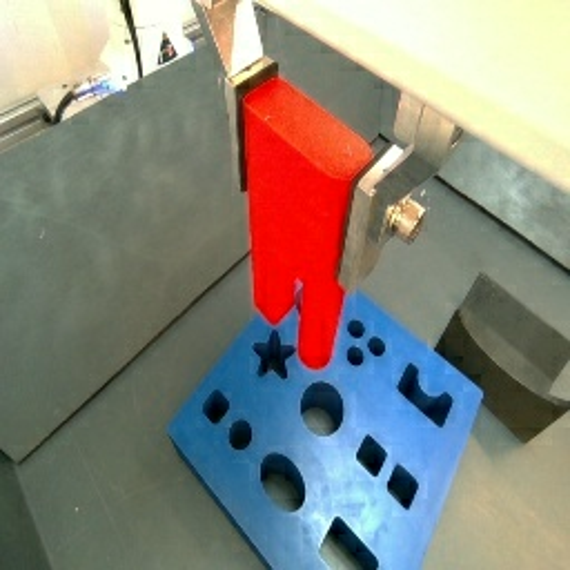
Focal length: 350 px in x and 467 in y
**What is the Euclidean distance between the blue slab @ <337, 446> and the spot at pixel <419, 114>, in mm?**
Around 279 millimetres.

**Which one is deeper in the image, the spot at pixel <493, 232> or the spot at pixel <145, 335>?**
The spot at pixel <493, 232>.

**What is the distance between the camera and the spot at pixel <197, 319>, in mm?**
Around 453 millimetres.

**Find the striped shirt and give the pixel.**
I can't spot any striped shirt.

